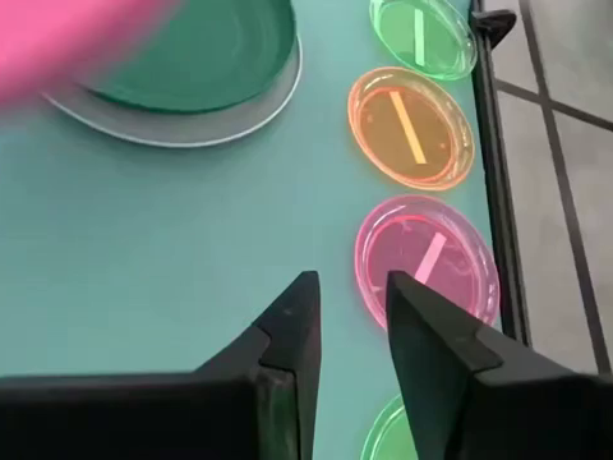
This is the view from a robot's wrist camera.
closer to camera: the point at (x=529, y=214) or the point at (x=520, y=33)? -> the point at (x=529, y=214)
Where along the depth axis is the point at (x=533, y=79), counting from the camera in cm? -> 212 cm
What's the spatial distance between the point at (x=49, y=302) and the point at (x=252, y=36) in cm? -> 30 cm
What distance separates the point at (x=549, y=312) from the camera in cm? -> 155 cm
